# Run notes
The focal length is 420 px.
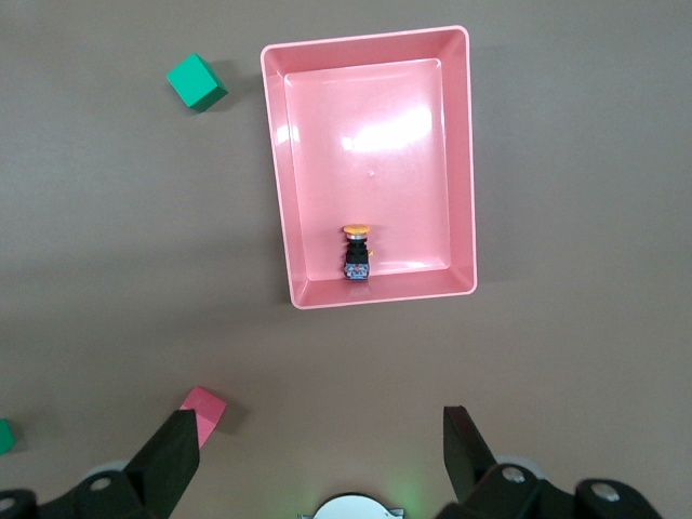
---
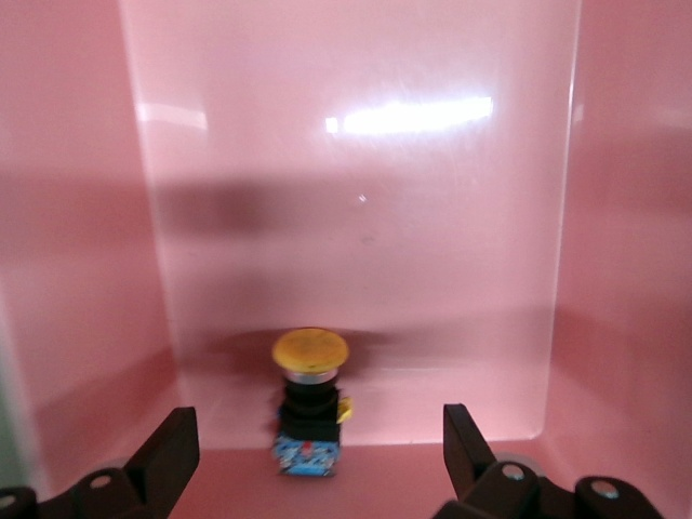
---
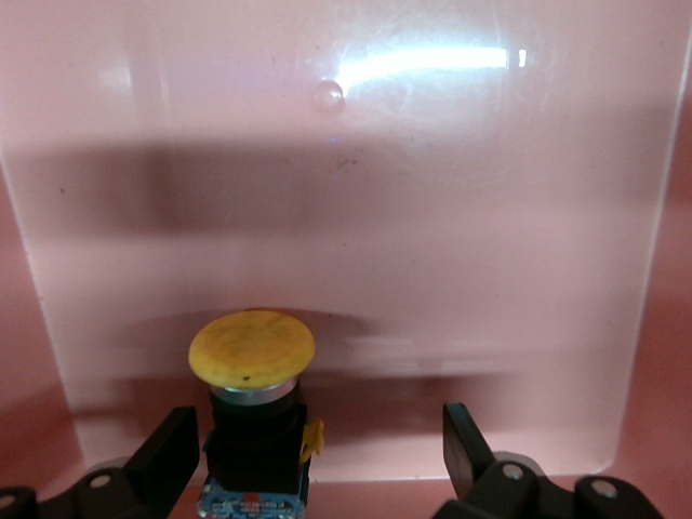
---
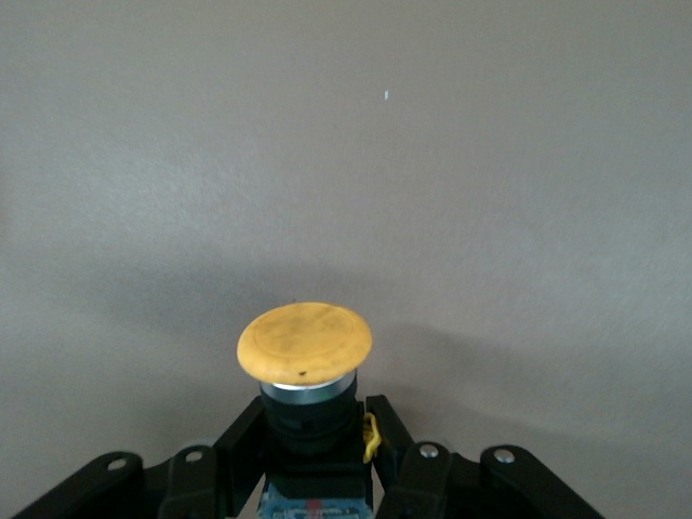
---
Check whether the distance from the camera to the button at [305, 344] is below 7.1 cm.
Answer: Nope
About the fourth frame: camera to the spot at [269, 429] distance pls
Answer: The camera depth at the spot at [269, 429] is 13.3 cm.
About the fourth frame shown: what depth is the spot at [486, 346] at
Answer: The camera is separated from the spot at [486, 346] by 18.3 cm.
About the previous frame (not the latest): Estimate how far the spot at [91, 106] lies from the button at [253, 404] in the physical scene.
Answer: A straight line from the button at [253, 404] to the spot at [91, 106] would be 10.6 cm long.
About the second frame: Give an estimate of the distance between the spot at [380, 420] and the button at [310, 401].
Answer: In the real scene, the spot at [380, 420] and the button at [310, 401] are separated by 5.5 cm, point to point.
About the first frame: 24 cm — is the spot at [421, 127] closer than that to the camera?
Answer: Nope
